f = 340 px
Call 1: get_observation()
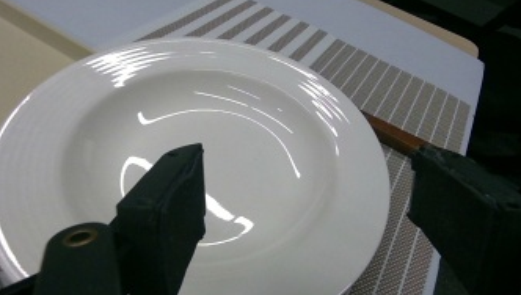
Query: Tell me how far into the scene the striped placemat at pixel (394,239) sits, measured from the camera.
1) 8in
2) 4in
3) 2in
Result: 1
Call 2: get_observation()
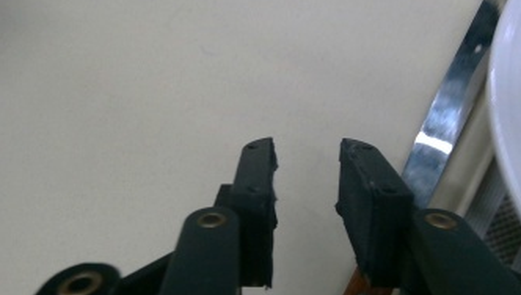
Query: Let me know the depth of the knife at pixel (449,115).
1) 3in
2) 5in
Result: 2
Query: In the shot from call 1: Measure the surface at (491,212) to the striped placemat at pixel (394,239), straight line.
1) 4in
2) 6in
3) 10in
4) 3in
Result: 2
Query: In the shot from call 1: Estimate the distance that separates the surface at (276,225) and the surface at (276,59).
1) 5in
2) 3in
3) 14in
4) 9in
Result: 1
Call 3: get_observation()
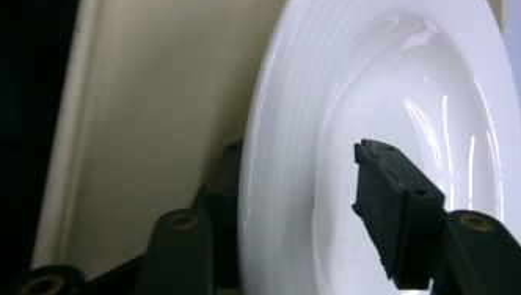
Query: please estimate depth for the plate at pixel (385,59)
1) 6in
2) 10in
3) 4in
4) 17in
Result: 1
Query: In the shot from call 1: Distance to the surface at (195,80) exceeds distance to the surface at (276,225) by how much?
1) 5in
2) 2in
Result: 2
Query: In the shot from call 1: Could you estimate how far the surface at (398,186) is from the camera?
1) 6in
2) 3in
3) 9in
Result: 3
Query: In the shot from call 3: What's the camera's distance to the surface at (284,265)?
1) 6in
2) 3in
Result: 2
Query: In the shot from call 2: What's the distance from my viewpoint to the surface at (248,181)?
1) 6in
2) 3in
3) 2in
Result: 2
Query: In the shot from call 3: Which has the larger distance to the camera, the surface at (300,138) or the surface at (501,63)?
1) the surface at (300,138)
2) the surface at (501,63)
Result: 2
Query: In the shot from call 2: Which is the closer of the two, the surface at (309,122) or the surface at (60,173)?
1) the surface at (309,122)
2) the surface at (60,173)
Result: 1
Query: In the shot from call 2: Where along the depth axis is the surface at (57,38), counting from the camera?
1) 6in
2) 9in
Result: 2
